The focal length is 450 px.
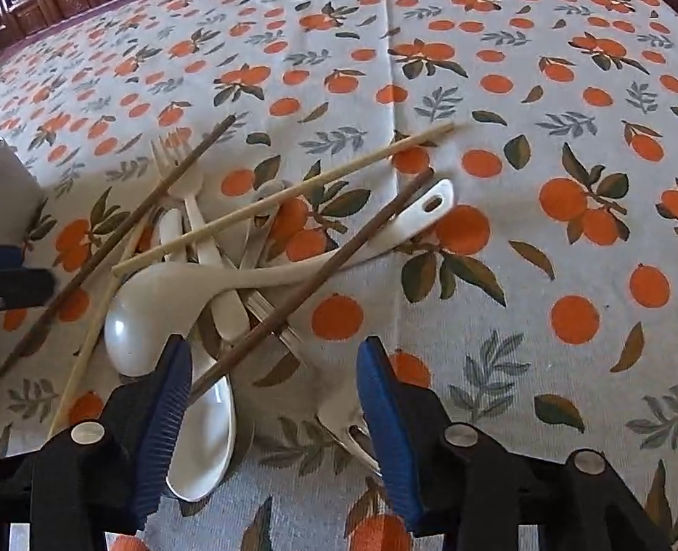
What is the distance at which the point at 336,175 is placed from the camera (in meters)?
0.222

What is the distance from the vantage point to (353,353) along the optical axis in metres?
0.172

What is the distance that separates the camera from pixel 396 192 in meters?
0.214

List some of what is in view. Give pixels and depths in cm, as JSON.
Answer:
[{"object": "cloth", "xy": [604, 200], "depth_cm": 18.9}]

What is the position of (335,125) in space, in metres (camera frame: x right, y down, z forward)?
(-0.001, -0.089, 0.257)

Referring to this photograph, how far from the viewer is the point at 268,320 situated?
176mm

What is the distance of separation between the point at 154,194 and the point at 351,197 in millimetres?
117

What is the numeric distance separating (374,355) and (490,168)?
0.461 ft

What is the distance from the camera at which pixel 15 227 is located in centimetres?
24.9

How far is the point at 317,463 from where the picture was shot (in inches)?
5.86

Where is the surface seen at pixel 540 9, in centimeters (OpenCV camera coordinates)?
(18.4, -22.0, 30.9)

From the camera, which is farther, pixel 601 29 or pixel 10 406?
pixel 601 29

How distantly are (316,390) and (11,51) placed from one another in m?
1.722

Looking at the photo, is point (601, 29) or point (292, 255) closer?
point (292, 255)

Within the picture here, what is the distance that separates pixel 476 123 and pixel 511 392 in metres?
0.154

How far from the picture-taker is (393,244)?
196mm

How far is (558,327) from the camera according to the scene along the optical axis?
0.527 ft

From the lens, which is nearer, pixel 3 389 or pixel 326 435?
pixel 326 435
